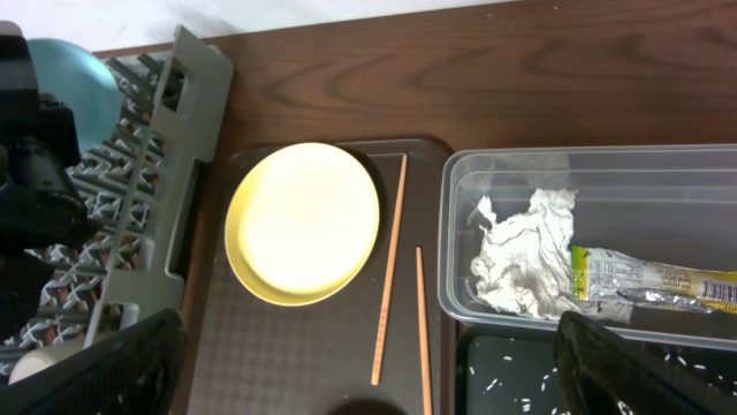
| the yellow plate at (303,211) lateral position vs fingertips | 7.4 cm left |
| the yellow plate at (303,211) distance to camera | 43.7 cm |
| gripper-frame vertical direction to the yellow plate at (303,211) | down |
